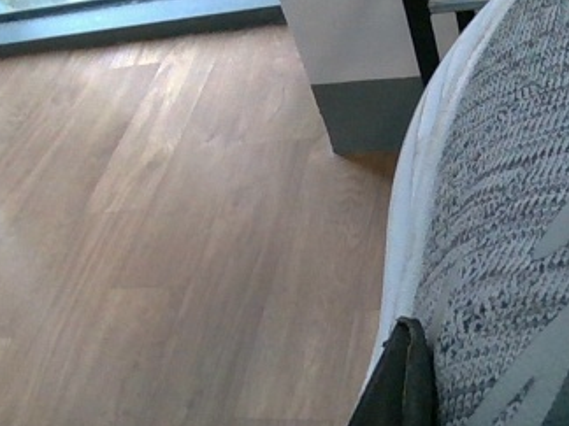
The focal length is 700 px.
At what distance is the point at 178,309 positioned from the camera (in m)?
0.827

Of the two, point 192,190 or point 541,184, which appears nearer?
point 541,184

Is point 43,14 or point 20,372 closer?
point 20,372

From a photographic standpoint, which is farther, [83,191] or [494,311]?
[83,191]

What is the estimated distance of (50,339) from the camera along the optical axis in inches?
34.16

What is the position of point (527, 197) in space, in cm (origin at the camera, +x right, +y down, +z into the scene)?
(3.3, -0.2, 9.2)

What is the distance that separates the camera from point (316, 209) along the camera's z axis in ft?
2.825

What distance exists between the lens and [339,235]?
32.24 inches

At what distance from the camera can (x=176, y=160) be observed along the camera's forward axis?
102.4 centimetres

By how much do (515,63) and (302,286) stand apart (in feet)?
2.216

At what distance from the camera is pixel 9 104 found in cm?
126.7

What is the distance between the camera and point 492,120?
11.4 cm

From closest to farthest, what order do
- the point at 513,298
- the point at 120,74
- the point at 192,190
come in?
the point at 513,298, the point at 192,190, the point at 120,74

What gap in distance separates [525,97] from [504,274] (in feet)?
0.127

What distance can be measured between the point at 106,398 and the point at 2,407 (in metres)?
0.133

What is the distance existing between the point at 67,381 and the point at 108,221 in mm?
243

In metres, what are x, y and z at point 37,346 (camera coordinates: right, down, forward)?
(-0.288, 0.157, 0.869)

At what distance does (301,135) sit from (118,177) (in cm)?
27.5

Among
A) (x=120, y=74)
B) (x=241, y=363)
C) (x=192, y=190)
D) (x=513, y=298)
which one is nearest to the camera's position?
(x=513, y=298)

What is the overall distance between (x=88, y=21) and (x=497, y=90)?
119.1 centimetres

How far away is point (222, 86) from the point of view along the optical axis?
1105 mm

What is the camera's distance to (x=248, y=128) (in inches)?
40.25

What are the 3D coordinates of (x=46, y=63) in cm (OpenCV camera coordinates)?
(-42.4, -27.0, 130.7)
